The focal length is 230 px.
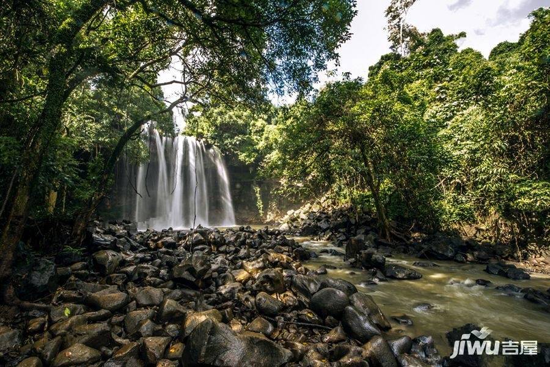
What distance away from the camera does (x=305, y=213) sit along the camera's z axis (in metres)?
17.4

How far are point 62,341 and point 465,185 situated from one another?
39.8ft

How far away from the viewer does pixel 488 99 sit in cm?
960

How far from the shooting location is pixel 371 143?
9438 mm

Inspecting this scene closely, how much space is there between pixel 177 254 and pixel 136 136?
3.80 meters

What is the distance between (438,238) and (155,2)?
1109cm

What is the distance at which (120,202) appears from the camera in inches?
765

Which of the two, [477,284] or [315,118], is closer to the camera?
[477,284]

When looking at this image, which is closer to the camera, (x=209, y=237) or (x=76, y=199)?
(x=209, y=237)

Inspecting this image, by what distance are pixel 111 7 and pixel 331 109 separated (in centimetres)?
710

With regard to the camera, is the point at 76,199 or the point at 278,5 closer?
the point at 278,5

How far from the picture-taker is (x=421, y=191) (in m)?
9.57

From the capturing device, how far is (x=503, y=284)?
539 centimetres

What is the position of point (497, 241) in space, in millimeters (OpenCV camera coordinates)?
(7641, 1981, 7918)

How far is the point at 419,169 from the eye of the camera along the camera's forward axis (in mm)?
9492

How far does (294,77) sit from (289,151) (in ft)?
13.6

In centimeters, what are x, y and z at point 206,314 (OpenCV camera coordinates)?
(-93, 178, 314)

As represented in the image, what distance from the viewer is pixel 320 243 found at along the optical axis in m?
11.0

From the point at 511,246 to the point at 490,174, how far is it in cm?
241

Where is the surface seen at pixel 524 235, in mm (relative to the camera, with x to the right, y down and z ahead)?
(7721, 1601, 7156)

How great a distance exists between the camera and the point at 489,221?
27.1 feet

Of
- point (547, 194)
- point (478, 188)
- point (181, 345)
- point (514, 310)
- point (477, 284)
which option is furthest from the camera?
point (478, 188)

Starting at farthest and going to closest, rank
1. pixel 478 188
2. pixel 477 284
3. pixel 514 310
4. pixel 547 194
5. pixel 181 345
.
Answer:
pixel 478 188, pixel 547 194, pixel 477 284, pixel 514 310, pixel 181 345
